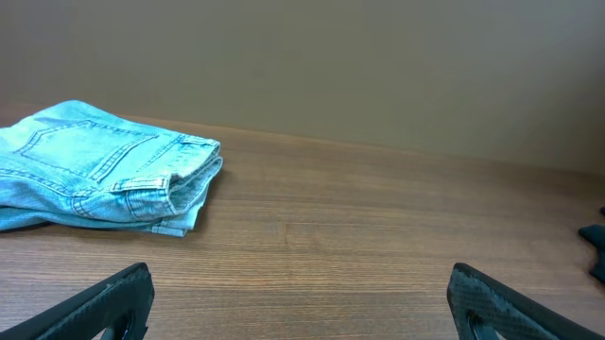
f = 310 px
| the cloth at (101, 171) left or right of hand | left |
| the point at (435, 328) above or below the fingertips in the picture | below |
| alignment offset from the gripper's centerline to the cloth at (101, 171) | 23 cm left, 8 cm down |
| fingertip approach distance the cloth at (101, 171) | 24 cm |
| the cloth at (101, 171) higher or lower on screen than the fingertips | higher |
